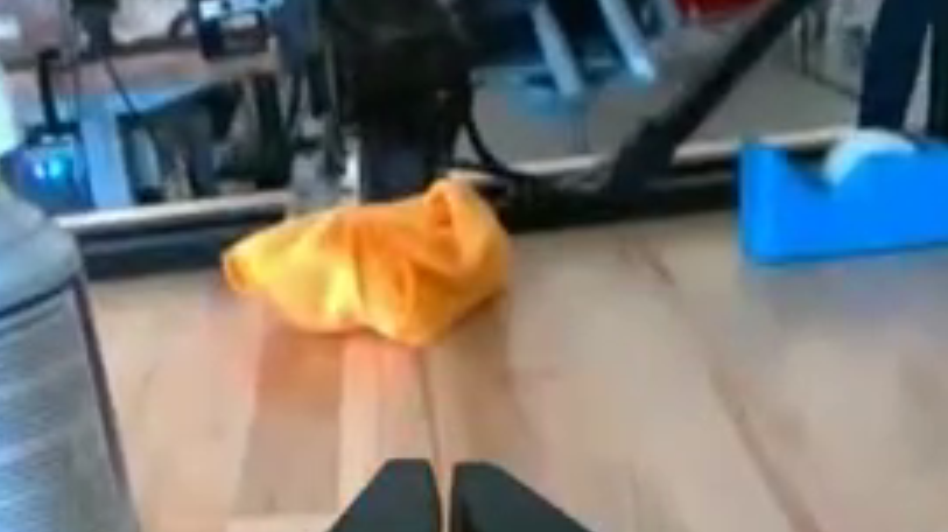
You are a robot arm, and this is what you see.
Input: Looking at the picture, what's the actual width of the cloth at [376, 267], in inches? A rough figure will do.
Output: 3 inches
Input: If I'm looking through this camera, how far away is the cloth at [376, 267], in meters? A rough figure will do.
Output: 0.62 meters
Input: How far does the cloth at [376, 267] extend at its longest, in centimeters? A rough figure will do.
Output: 14 centimeters
